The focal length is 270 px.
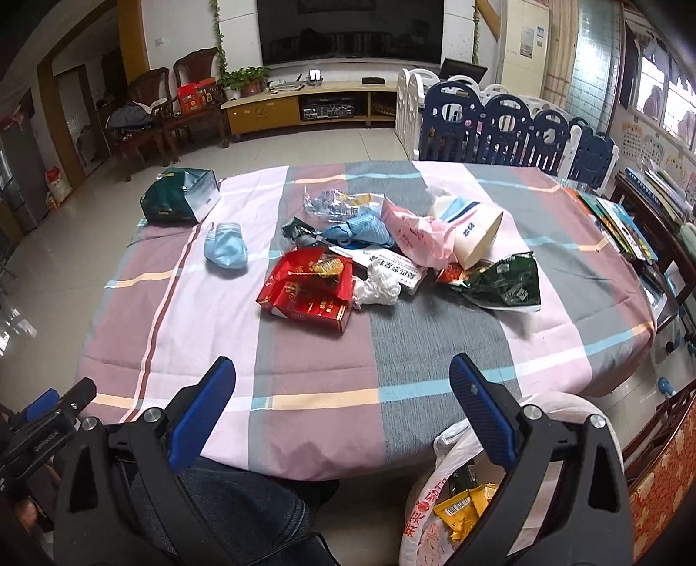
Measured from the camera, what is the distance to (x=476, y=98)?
1112mm

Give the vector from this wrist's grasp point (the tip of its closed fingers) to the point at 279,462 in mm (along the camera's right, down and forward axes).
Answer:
(-59, 123, 64)

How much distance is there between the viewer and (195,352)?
266 millimetres

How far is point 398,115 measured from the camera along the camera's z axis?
1788mm

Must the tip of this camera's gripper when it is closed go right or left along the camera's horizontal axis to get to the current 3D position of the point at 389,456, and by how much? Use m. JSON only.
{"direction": "right", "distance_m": 0.039}

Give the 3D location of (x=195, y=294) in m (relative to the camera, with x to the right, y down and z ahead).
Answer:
(-0.201, 0.017, 0.321)

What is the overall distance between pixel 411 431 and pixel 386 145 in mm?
1992

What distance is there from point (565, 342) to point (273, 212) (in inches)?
19.05

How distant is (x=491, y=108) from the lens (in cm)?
114.2

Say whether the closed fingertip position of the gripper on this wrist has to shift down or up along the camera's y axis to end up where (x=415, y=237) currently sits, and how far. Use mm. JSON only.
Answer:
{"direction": "up", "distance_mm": 89}

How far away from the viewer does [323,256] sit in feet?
0.97

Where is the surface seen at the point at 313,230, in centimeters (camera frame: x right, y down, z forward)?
(-4.2, -6.9, 35.4)

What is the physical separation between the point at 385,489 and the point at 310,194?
27.18 inches

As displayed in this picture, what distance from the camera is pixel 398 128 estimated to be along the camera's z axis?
1845 mm

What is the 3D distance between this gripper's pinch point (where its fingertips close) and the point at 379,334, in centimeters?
15.7

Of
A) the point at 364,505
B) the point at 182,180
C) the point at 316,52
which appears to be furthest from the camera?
the point at 316,52

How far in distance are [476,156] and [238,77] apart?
1.97 m

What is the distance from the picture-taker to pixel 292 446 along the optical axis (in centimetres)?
20.4

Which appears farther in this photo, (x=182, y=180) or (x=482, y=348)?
(x=182, y=180)

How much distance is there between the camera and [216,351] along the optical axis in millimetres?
268

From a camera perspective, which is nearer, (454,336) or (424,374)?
(424,374)

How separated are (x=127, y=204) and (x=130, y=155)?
879 millimetres

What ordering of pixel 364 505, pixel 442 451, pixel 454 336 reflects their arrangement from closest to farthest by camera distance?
pixel 442 451, pixel 454 336, pixel 364 505

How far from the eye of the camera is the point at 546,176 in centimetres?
53.5

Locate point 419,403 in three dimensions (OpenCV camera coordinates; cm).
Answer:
(7.1, 11.4, 22.9)

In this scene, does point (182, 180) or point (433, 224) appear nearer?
point (433, 224)

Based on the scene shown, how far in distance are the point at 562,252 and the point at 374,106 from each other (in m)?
2.15
